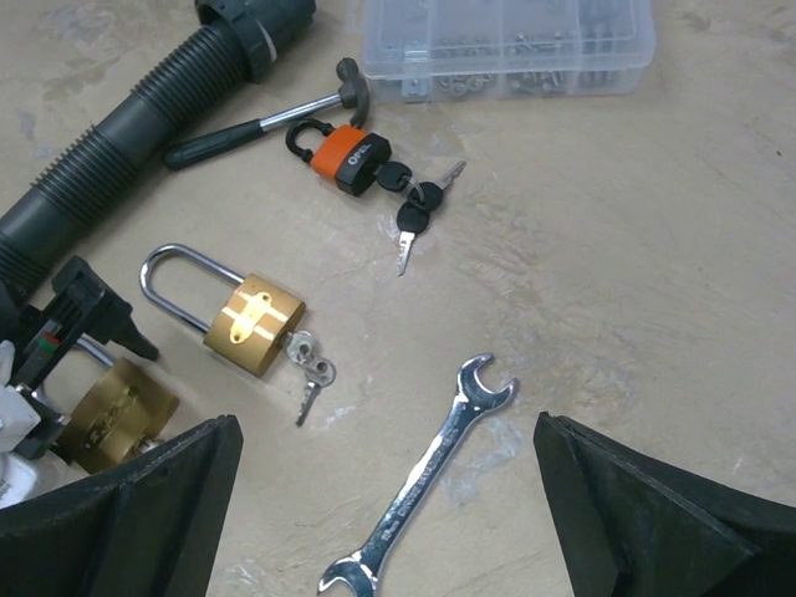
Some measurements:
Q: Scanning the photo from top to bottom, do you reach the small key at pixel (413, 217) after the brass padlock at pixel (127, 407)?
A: No
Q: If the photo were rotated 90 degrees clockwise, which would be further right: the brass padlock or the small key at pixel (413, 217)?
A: The small key
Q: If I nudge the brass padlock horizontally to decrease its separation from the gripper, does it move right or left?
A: Right
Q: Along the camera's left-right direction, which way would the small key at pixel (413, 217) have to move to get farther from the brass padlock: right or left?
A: Right
